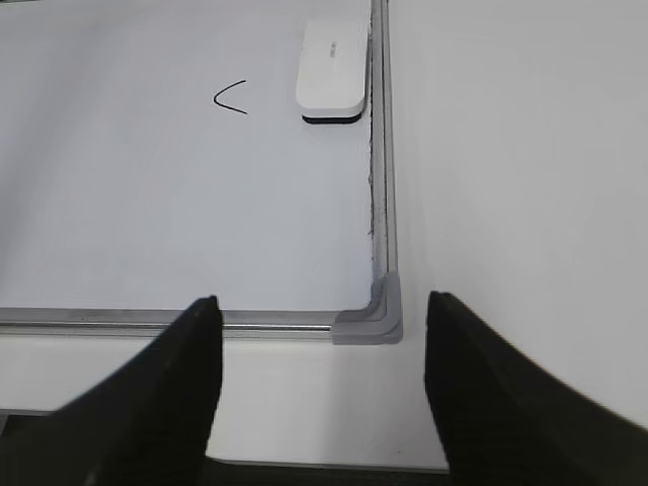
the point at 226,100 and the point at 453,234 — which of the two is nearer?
the point at 453,234

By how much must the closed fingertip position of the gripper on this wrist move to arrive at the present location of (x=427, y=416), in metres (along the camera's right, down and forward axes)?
(0.057, 0.081, 0.156)

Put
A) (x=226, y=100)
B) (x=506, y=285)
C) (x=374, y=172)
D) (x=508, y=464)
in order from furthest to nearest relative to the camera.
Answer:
(x=226, y=100)
(x=374, y=172)
(x=506, y=285)
(x=508, y=464)

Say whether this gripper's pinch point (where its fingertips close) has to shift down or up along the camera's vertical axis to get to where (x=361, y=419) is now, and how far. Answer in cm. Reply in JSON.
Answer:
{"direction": "down", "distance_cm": 8.4}

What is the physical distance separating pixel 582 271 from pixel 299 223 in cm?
19.2

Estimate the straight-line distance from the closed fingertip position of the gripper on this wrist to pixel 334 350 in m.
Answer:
0.19

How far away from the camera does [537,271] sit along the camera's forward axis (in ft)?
1.06

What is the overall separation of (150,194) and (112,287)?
8.3 centimetres

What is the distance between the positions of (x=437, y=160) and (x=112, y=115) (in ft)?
0.96

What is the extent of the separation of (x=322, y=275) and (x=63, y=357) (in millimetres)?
172

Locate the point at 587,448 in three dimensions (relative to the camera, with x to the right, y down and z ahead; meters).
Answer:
(0.033, 0.028, 0.064)

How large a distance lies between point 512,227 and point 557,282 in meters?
0.05

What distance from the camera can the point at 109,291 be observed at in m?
0.34

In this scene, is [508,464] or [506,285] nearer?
[508,464]

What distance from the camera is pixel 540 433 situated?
67mm

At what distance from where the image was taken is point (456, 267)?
13.00 inches

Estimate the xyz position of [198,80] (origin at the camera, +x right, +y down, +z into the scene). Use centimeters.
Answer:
(-12.1, -13.6, 47.3)

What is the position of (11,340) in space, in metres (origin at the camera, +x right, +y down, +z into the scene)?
(-0.205, 0.076, 0.327)

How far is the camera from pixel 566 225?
13.49 inches

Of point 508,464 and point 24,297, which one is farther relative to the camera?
point 24,297

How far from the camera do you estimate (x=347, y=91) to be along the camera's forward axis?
1.387ft

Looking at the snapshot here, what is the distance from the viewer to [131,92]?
47.1 cm

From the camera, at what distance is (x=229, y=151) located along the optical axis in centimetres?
41.5

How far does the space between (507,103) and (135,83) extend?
342 mm

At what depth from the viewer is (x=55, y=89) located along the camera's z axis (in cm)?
48.3

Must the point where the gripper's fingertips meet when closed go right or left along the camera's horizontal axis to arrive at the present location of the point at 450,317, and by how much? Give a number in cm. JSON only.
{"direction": "right", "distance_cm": 2.7}

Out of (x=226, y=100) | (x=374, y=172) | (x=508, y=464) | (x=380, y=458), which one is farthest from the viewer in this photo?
(x=226, y=100)
